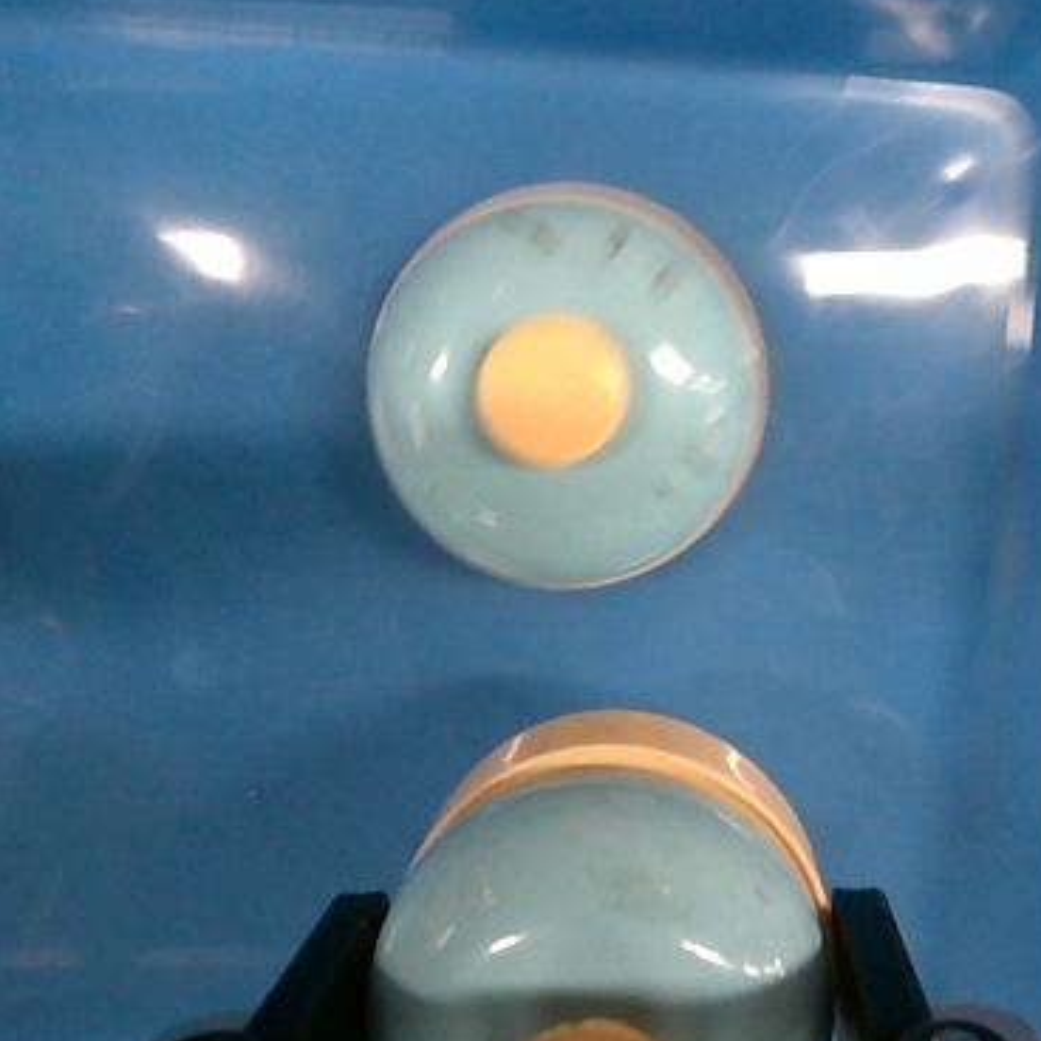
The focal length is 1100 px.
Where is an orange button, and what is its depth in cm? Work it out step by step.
Position in the image: (567, 428)
Edges: (476, 388), (632, 388)
Size in pixels = 632 − 476 = 156 px
Physical size ≈ 2.1 cm
Distance from the camera = focal length × physical size ÷ size in pixels = 1100 × 2.1 ÷ 156 = 14.8 cm
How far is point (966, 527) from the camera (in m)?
0.192
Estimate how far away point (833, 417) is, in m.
0.190
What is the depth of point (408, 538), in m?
0.192
